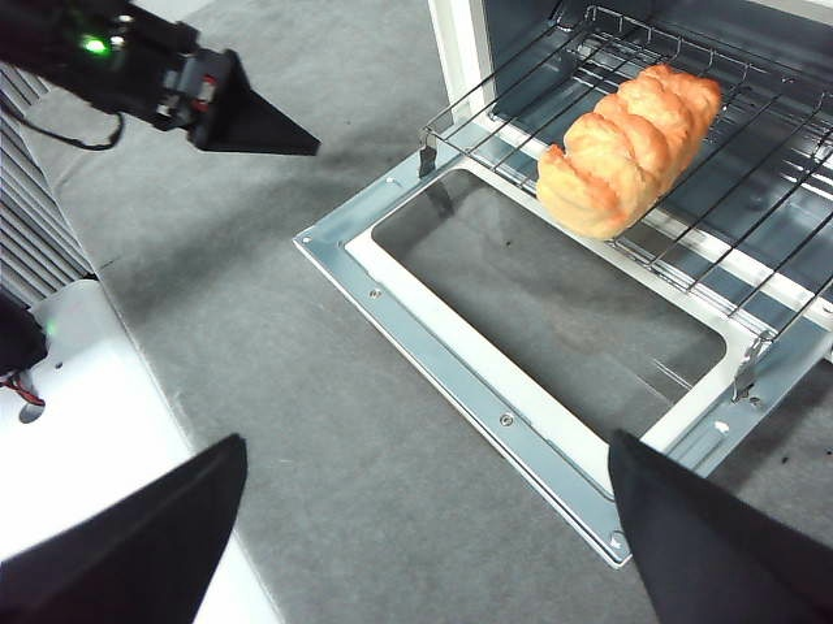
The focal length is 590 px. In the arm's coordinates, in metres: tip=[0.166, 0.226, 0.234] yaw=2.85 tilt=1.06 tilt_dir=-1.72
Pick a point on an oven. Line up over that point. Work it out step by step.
Oven: at (669, 332)
Going straight down, the gripper lands: below the image
Offset right in the image ≈ 0.102 m
Offset up in the image ≈ 0.164 m
Image right, in the arm's axes = (cos(yaw), sin(yaw)) = (cos(2.85), sin(2.85)) = (-0.958, 0.287)
Image up, in the arm's axes = (-sin(yaw), cos(yaw)) = (-0.287, -0.958)
Move = offset right · image right + offset up · image up = 0.102 · (-0.958, 0.287) + 0.164 · (-0.287, -0.958) = (-0.145, -0.128) m
Goal = tip + move = (0.166, 0.226) + (-0.145, -0.128) = (0.021, 0.098) m
Distance to move = √((-0.145)² + (-0.128)²) = 0.193 m
Lined up before moving (within 0.02 m)? 0.193 ≥ 0.02, so no
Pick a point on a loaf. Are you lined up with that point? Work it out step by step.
Loaf: at (626, 152)
Going straight down, the gripper lands: below the image
Offset right in the image ≈ 0.078 m
Offset up in the image ≈ 0.188 m
Image right, in the arm's axes = (cos(yaw), sin(yaw)) = (cos(2.85), sin(2.85)) = (-0.958, 0.287)
Image up, in the arm's axes = (-sin(yaw), cos(yaw)) = (-0.287, -0.958)
Move = offset right · image right + offset up · image up = 0.078 · (-0.958, 0.287) + 0.188 · (-0.287, -0.958) = (-0.129, -0.158) m
Goal = tip + move = (0.166, 0.226) + (-0.129, -0.158) = (0.037, 0.068) m
Distance to move = √((-0.129)² + (-0.158)²) = 0.204 m
Lined up (within 0.02 m)? 0.204 ≥ 0.02, so no
